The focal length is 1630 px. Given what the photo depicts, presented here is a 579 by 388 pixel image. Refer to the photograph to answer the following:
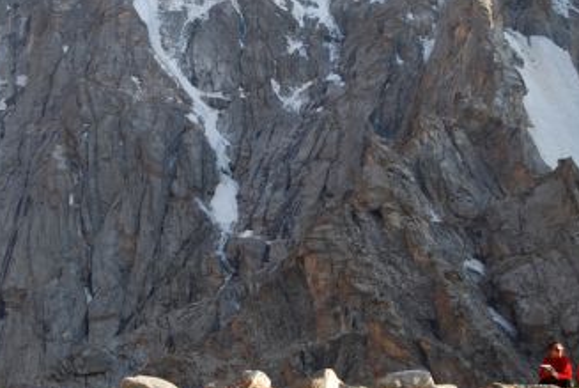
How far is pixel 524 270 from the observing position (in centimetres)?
7383

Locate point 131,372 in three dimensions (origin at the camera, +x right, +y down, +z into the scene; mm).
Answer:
(-7390, 8377, 76691)

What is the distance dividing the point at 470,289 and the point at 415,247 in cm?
340

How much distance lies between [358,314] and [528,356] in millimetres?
7572

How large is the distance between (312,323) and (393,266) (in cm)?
449

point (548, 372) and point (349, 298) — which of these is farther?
point (349, 298)

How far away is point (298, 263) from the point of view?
76.0 meters

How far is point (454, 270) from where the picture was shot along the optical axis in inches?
2904

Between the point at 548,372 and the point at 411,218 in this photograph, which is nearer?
the point at 548,372

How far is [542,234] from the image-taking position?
7509 cm

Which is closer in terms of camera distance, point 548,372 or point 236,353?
point 548,372

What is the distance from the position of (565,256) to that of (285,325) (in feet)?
42.7

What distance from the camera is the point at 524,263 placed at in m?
74.1

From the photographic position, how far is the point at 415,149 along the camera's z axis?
262 ft

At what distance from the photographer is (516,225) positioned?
7587 centimetres

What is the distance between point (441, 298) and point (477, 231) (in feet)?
18.3

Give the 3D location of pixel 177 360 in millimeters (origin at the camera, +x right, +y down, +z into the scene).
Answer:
(-4959, 7388, 72691)

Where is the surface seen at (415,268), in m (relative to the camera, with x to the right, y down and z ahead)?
(5.70, 3.37, 74.23)

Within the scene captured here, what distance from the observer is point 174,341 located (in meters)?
78.5

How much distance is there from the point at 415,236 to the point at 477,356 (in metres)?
7.45

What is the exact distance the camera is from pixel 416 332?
71.1m
